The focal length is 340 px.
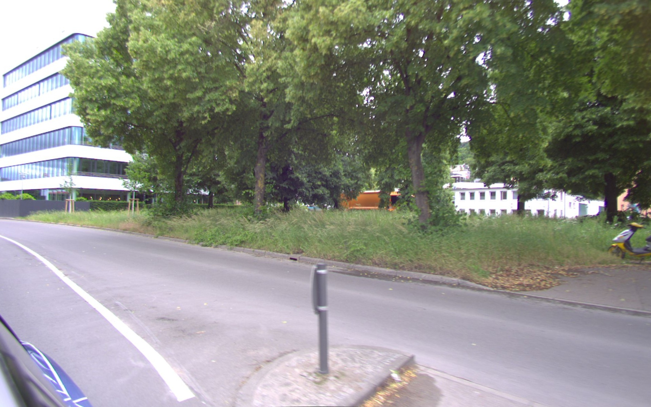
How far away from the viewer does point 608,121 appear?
48.7 feet

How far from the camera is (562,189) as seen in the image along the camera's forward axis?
1760 centimetres

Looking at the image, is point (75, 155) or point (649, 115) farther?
point (75, 155)

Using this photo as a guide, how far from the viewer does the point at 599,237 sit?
1080cm

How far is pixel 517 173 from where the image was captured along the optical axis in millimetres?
20277

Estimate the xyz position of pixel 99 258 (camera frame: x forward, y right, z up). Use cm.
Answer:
(1121, -732, -180)

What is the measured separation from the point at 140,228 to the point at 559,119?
19793 mm

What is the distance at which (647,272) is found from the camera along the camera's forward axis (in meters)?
8.07

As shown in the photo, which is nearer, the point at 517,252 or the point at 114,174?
the point at 517,252

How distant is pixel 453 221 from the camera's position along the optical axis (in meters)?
9.23

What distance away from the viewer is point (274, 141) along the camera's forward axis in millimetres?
14708

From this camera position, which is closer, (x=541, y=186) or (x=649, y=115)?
(x=649, y=115)

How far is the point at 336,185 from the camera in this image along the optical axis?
2628 cm

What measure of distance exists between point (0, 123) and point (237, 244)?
2501 inches

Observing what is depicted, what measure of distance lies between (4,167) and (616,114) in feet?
233

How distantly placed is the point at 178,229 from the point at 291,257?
9.09 m

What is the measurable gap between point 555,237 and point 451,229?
3.69 metres

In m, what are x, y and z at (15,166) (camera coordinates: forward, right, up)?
(48.79, -43.94, 5.11)

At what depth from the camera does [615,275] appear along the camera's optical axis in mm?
7731

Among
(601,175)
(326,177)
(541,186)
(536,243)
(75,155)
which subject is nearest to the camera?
(536,243)

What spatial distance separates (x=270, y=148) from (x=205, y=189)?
20845 millimetres

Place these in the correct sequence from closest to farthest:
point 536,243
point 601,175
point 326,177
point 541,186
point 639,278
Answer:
point 639,278, point 536,243, point 601,175, point 541,186, point 326,177

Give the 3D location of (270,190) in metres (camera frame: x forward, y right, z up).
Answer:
(15.46, -2.28, 0.52)
